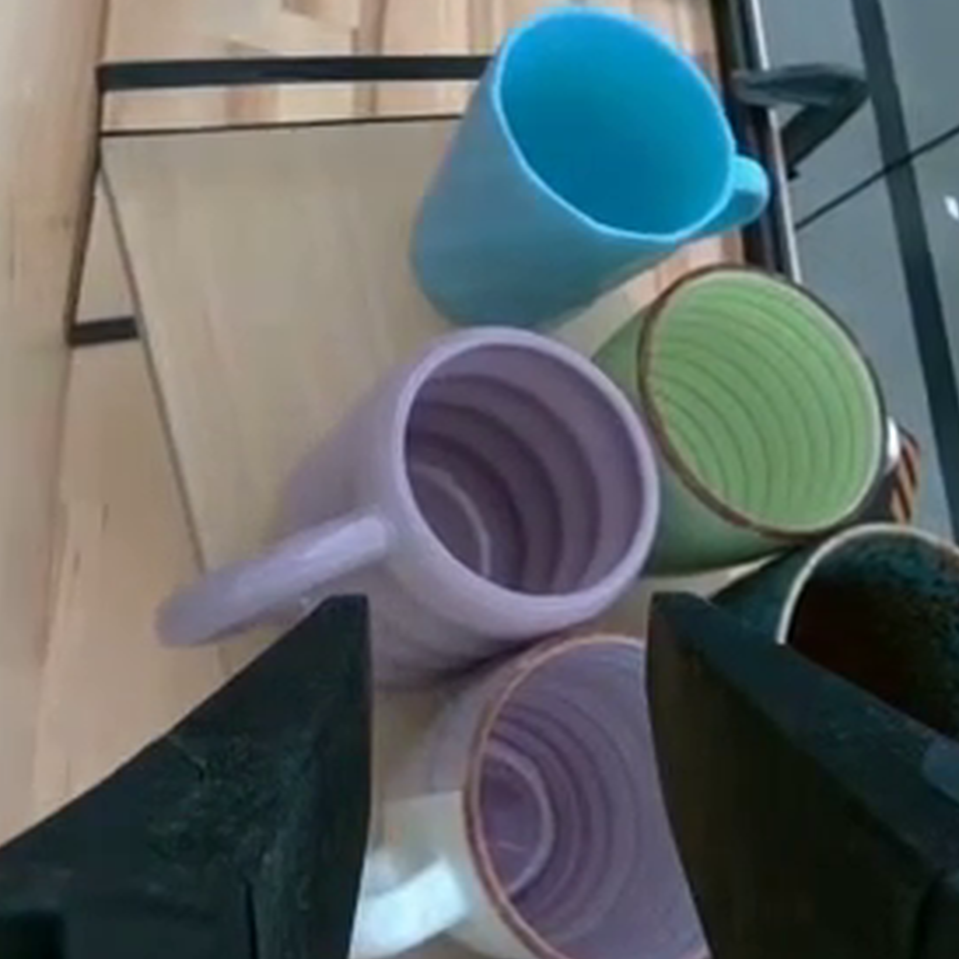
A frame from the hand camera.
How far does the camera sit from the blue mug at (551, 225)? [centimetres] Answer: 35.9 cm
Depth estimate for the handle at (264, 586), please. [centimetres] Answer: 28.5 cm
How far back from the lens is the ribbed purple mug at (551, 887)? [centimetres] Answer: 35.2 cm
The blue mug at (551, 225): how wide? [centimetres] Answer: 11.7 cm
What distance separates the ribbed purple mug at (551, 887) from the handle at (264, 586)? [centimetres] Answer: 14.7 cm
